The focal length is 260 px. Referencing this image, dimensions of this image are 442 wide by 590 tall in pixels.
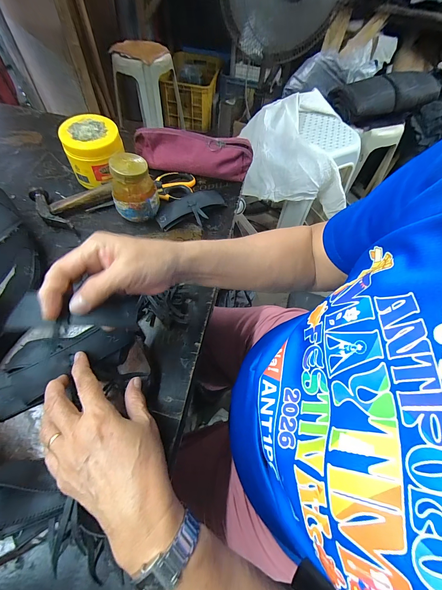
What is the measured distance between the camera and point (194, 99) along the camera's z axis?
1.784 metres

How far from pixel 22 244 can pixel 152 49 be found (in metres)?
1.503

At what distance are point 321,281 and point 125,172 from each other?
1.045 feet

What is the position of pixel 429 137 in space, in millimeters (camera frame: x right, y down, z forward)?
(970, -733, 1214)

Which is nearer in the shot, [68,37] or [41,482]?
[41,482]

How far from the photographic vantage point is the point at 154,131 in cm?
48.4

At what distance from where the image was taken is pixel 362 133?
101.3 cm

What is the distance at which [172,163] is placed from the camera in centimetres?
51.1

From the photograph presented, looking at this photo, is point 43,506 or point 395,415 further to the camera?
point 43,506

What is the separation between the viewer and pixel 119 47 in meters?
1.321

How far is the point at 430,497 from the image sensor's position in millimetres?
135

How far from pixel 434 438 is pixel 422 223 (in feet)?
0.437

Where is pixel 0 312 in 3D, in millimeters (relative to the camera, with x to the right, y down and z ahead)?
(-276, 22, 327)

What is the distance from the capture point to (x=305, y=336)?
0.249 metres

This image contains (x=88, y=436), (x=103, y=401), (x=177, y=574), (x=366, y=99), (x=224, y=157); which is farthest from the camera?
(x=366, y=99)

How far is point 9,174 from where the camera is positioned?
493mm

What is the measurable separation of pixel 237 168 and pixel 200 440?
0.518 meters

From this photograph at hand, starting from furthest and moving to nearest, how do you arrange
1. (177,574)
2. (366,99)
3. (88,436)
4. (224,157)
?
1. (366,99)
2. (224,157)
3. (88,436)
4. (177,574)

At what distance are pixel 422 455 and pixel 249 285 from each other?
0.739 ft

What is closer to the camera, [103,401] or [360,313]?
[360,313]

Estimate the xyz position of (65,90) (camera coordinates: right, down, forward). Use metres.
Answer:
(-0.727, -0.955, 1.218)

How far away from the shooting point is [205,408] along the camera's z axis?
979 mm

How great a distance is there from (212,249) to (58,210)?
1.030 feet
